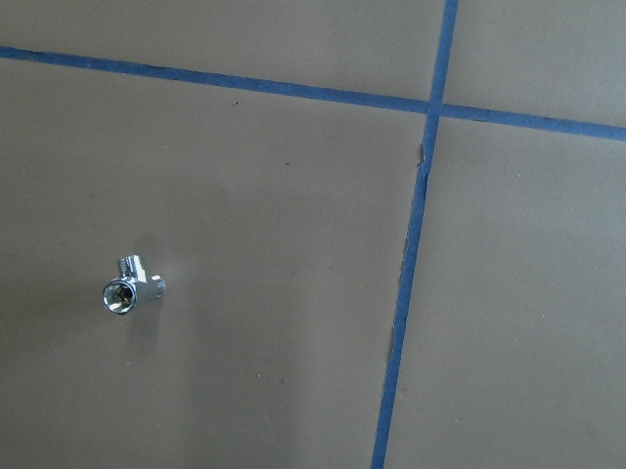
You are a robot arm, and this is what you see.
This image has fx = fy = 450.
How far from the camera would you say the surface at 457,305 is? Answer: The camera is 36.1 centimetres from the surface at 457,305.
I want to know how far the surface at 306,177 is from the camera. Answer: Around 36.7 centimetres.
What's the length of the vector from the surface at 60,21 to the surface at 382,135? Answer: Roughly 28.7 centimetres in a straight line.
